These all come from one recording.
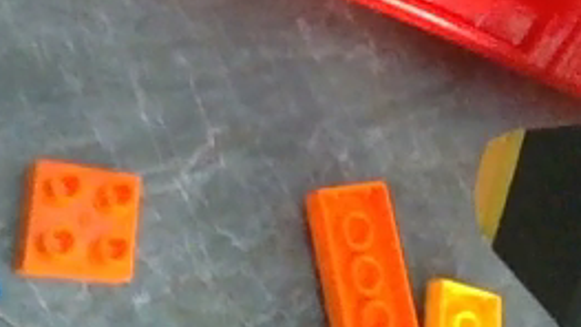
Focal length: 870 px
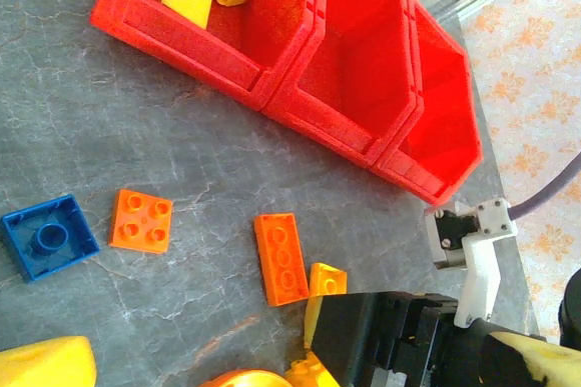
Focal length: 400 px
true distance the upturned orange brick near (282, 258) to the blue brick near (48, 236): 0.153 m.
